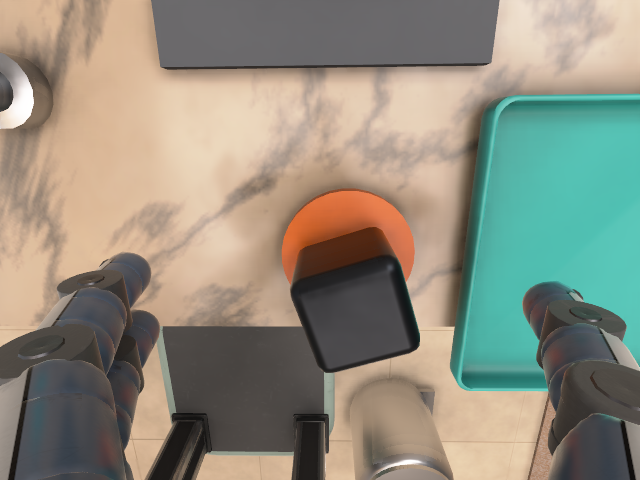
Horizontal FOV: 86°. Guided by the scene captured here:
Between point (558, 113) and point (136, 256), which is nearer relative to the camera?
point (136, 256)

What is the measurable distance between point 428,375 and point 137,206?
1.27 metres

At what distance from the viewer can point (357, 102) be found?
7.07 inches

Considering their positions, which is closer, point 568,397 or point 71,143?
point 568,397

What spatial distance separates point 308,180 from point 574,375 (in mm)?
147

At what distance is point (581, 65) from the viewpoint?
0.566 ft

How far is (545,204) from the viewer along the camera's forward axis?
0.629ft

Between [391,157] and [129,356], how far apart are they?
0.494 ft

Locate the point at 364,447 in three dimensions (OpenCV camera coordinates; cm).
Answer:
(13.5, 62.8, 104.8)

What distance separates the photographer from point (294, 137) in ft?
0.61

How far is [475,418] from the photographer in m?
1.31

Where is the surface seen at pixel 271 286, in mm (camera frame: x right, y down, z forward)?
(-30, 29, 213)

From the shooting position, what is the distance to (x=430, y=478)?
94.3cm

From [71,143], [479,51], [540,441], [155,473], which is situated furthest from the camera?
[540,441]

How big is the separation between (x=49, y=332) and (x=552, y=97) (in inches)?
8.10

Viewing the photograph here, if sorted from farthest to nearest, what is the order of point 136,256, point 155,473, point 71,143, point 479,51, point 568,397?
point 155,473 > point 71,143 > point 479,51 > point 136,256 > point 568,397

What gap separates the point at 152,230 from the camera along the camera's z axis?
203mm

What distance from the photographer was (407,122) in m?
0.18

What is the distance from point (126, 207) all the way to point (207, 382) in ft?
2.92

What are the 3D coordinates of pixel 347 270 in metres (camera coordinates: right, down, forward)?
(0.011, 0.013, 0.145)

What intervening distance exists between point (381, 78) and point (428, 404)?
4.381 feet

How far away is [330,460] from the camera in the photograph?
1.39 metres

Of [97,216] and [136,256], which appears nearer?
[136,256]
